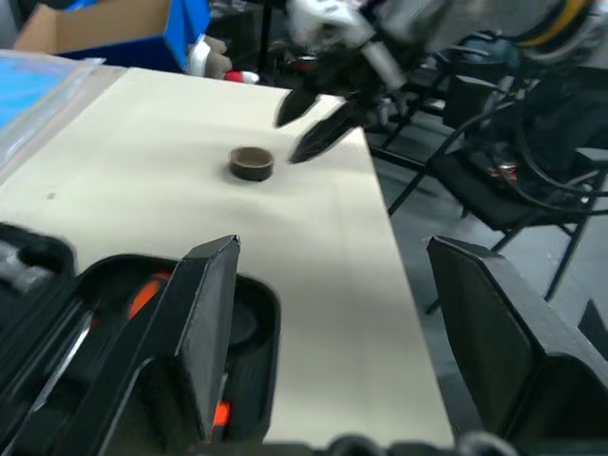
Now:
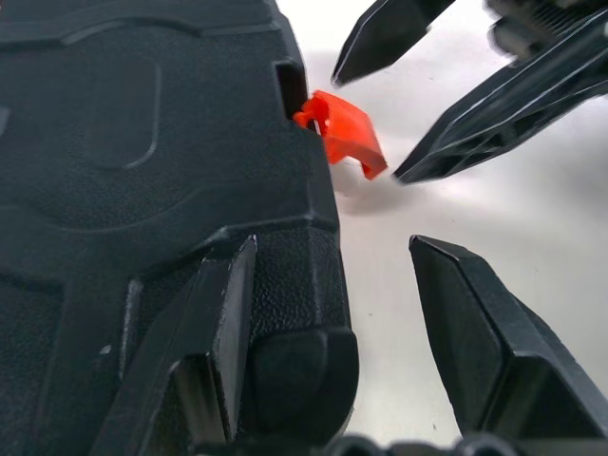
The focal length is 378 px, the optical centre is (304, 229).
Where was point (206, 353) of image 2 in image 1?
on the gripper
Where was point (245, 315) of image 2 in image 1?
on the gripper
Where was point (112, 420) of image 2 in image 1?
on the gripper
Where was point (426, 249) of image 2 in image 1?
on the gripper
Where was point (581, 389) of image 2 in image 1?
on the gripper
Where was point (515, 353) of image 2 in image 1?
on the gripper
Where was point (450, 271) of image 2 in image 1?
on the gripper
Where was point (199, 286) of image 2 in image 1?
on the gripper
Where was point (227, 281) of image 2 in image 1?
on the gripper
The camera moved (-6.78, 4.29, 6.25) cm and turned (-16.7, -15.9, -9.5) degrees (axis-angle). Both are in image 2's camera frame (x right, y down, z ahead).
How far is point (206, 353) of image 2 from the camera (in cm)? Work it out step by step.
In image 1: it moves with the camera, so can't triangulate
Estimated depth ≈ 6.1 cm
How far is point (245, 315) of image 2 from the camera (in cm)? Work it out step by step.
In image 1: it moves with the camera, so can't triangulate
Estimated depth ≈ 9.1 cm
